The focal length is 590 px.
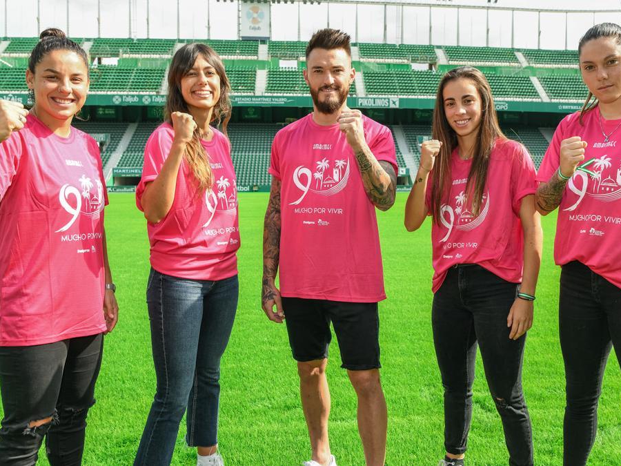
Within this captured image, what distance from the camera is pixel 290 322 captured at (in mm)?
3361

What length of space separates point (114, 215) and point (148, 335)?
1542cm

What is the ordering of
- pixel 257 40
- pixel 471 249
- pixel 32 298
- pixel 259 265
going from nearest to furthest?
pixel 32 298 → pixel 471 249 → pixel 259 265 → pixel 257 40

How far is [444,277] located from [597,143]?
3.29 ft

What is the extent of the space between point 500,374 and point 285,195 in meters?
1.50

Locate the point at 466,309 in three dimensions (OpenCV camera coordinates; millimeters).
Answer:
(811, 399, 3060)

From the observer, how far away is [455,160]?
322 centimetres

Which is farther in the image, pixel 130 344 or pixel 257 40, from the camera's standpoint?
pixel 257 40

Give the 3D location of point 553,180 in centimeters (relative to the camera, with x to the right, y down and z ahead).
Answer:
(117, -25, 281)

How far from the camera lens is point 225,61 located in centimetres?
4737

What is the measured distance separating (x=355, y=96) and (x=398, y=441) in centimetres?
4191

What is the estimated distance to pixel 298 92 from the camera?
4464 cm

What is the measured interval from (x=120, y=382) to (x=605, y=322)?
11.9 feet

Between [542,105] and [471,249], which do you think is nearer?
[471,249]

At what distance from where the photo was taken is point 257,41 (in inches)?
2011

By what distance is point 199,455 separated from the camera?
11.2 feet

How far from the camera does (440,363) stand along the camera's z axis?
125 inches

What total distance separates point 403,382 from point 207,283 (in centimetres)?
230

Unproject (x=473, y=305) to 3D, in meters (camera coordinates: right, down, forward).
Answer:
(0.84, 0.37, 3.00)

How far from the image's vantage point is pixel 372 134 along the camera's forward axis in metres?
3.31

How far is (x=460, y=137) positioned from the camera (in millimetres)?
3206

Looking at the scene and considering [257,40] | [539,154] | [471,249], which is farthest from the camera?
[257,40]

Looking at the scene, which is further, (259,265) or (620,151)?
(259,265)
